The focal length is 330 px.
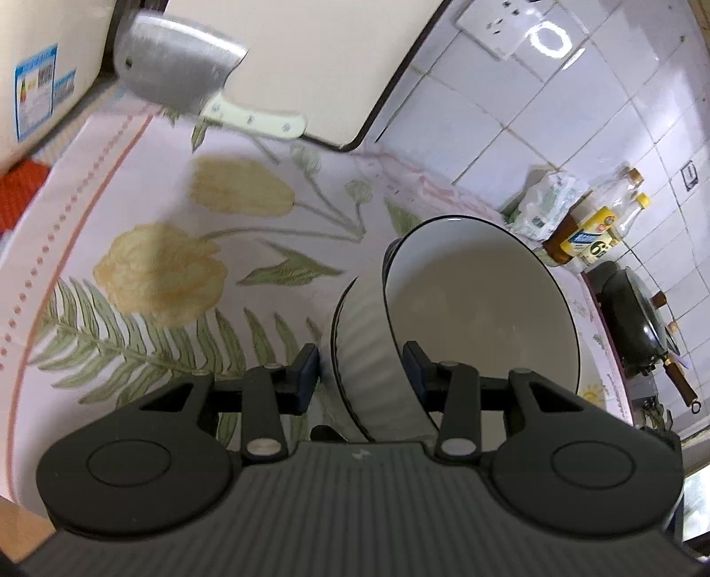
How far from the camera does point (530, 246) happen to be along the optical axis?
0.53 meters

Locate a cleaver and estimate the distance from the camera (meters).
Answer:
[178, 73], 0.251 meters

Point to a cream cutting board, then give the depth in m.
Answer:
(320, 67), 0.293 m

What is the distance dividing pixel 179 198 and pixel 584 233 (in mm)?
637

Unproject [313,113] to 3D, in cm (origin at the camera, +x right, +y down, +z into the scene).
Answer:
(-4.9, -17.4, 32.9)

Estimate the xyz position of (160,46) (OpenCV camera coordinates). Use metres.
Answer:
(-0.197, -0.227, 0.228)

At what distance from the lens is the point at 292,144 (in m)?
0.33

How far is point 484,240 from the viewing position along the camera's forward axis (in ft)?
0.57

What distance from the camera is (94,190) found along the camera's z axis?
0.18m

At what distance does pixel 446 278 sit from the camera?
0.597ft

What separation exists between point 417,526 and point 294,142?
0.35m

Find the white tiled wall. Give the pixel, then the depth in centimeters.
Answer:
[555,129], 41.0 centimeters

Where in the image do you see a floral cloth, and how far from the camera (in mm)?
[178,249], 204 mm

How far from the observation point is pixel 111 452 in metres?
0.05

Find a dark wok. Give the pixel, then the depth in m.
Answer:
(639, 320), 0.525 m

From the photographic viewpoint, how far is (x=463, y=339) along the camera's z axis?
18.0cm

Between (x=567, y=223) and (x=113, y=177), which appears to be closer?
(x=113, y=177)

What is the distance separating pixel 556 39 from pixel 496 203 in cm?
30.4

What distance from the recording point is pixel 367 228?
319 millimetres

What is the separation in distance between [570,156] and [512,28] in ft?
0.84

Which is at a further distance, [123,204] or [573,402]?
[123,204]

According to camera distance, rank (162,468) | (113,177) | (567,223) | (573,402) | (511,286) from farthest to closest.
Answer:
(567,223), (113,177), (511,286), (573,402), (162,468)
